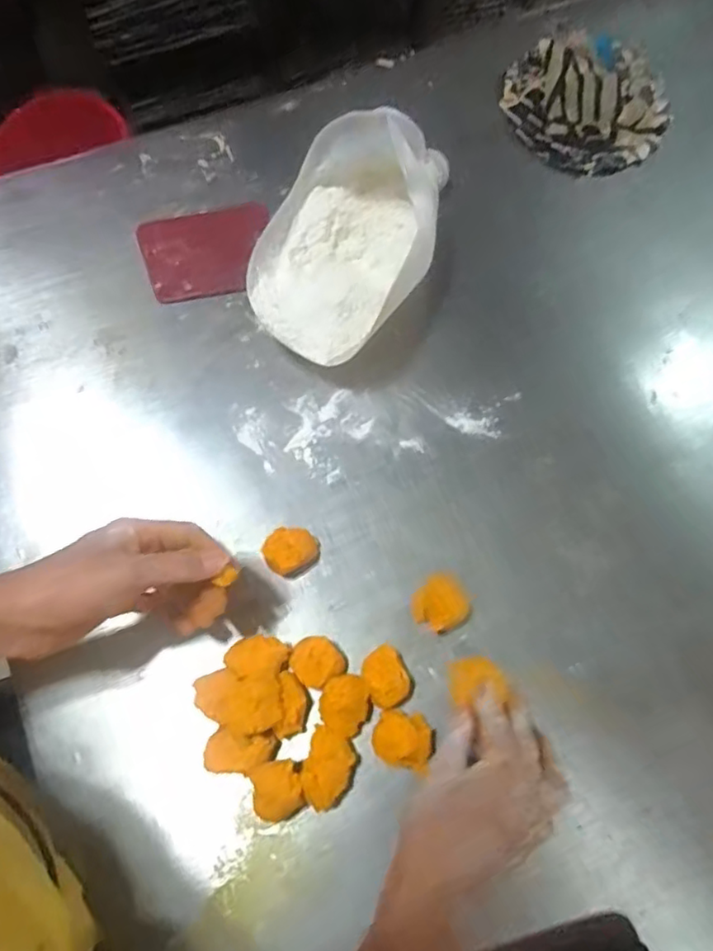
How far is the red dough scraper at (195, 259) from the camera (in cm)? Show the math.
Opposite edges: (137, 240), (269, 215)
Actual size ≈ 13.2 cm
Size in pixels = sqrt((269 - 137)^2 + (240 - 215)^2) = 134 px
Focal length ≈ 610 px
Depth = focal length * actual size / size in pixels = 610 * 13.2 / 134 = 60.1 cm
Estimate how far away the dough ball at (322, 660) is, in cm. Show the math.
Opposite edges: (295, 676), (338, 646)
Actual size ≈ 4.1 cm
Size in pixels = sqrt((338 - 295)^2 + (676 - 646)^2) = 52 px
Depth = focal length * actual size / size in pixels = 610 * 4.1 / 52 = 48.1 cm
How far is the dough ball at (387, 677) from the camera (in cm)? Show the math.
Opposite edges: (373, 651), (400, 706)
Actual size ≈ 4.8 cm
Size in pixels = sqrt((400 - 373)^2 + (706 - 651)^2) = 61 px
Depth = focal length * actual size / size in pixels = 610 * 4.8 / 61 = 48.0 cm
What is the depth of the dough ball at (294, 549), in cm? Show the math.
Opposite edges: (260, 551), (320, 551)
Actual size ≈ 4.9 cm
Size in pixels = 320 - 260 = 60 px
Depth = focal length * actual size / size in pixels = 610 * 4.9 / 60 = 49.8 cm
